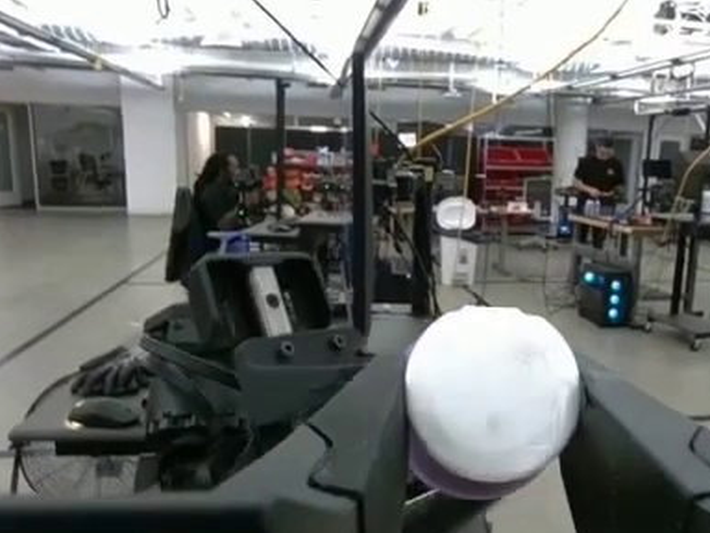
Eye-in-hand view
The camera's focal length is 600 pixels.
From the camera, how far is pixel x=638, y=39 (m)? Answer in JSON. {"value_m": 4.99}
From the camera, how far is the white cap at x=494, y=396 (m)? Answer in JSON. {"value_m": 0.08}
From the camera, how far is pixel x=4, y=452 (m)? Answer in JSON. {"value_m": 2.80}
